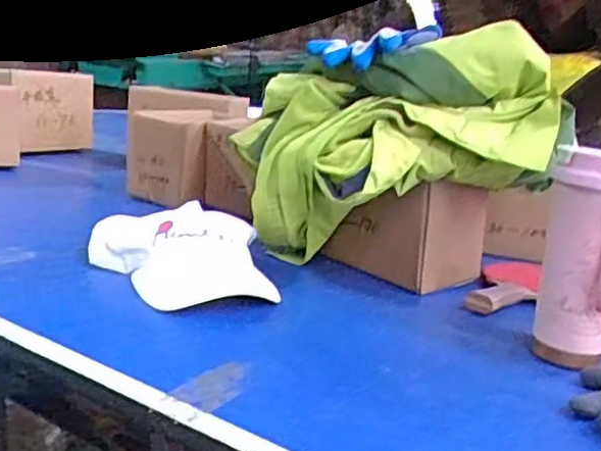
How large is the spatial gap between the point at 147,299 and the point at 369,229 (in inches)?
10.87

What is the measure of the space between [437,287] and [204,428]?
0.376 m

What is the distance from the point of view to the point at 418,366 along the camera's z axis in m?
0.572

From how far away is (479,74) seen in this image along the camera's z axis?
0.679m

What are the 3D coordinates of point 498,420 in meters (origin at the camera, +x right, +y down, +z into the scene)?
(0.149, 0.148, 0.496)

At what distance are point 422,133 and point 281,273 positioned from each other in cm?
23.2

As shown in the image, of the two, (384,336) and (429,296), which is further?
(429,296)

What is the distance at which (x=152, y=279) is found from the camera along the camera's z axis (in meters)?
0.693

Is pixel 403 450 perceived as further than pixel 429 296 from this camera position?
No

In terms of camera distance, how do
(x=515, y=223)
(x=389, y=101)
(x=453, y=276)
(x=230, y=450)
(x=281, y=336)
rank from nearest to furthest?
(x=230, y=450)
(x=281, y=336)
(x=389, y=101)
(x=453, y=276)
(x=515, y=223)

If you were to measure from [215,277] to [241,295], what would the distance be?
3.2cm

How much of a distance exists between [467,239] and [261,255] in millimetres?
252

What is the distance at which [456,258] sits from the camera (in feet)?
2.500

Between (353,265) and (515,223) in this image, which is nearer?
(353,265)

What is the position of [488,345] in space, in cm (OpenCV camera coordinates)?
(18.0, 11.5, 62.9)

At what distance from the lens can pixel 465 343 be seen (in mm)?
629

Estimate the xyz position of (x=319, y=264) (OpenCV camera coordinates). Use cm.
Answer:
(2.4, 4.9, 83.2)

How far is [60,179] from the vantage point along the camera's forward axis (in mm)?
1233

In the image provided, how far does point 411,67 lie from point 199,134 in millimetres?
432

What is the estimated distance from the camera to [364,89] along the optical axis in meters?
0.736

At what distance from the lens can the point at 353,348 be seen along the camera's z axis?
0.592m

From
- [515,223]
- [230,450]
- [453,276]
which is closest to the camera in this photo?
[230,450]

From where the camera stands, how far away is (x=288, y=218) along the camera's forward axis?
30.90 inches
